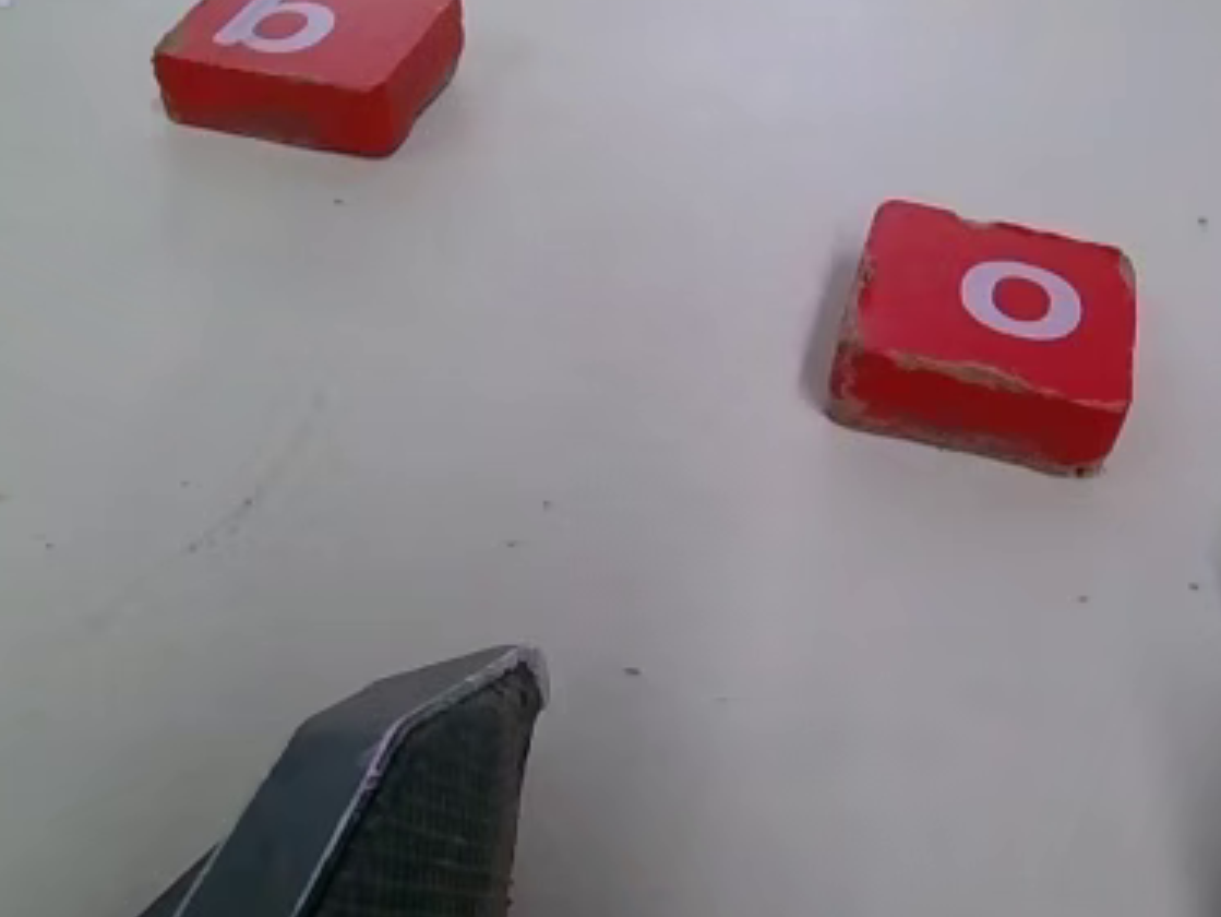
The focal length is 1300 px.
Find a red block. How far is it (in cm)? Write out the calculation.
Pixel: (302, 54)
Edge pixels: (168, 32), (449, 76)
Span in the image = √((449 − 168)² + (76 − 32)²) = 284 px
Physical span ≈ 3.5 cm
Distance = focal length × physical span / span in the image = 1300 × 3.5 / 284 = 16.0 cm
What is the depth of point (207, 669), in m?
0.113
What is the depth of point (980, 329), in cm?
13.4
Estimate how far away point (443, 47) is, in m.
0.172
